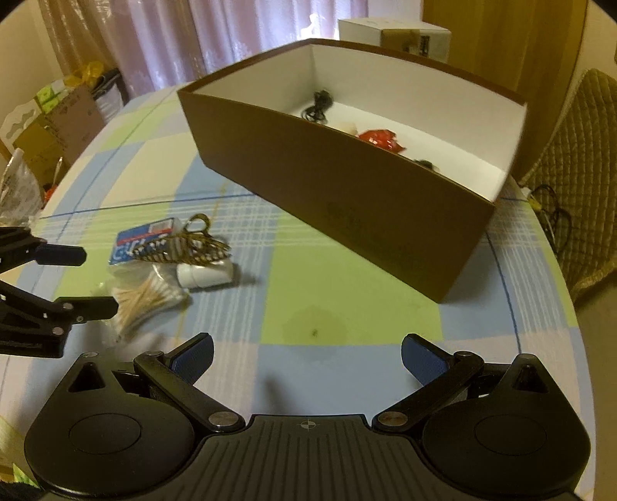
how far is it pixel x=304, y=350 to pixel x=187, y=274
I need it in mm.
124 mm
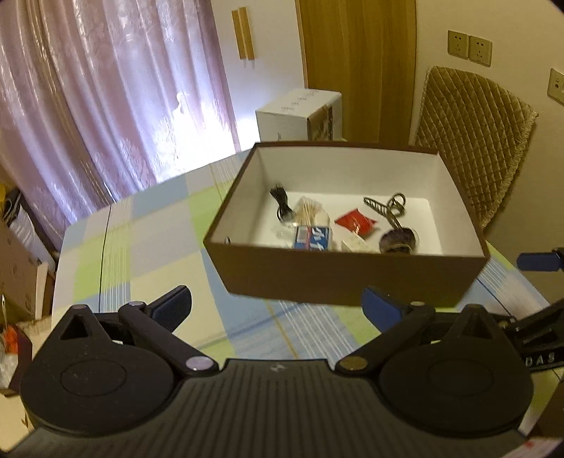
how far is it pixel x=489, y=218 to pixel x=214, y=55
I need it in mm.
1465 mm
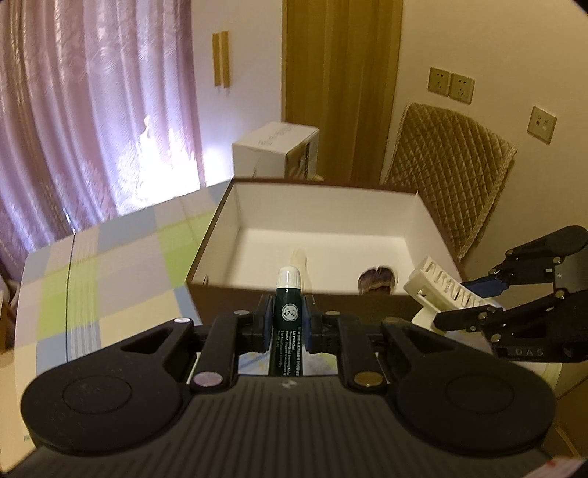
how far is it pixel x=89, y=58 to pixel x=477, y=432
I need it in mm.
1524 mm
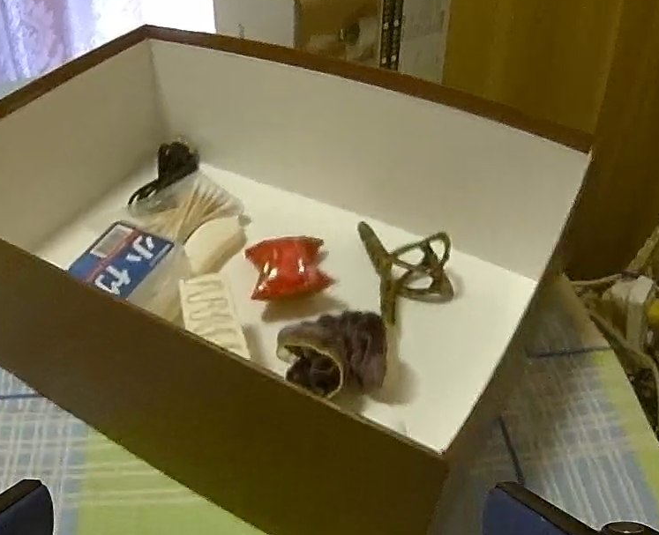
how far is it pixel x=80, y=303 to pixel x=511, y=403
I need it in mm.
242 mm
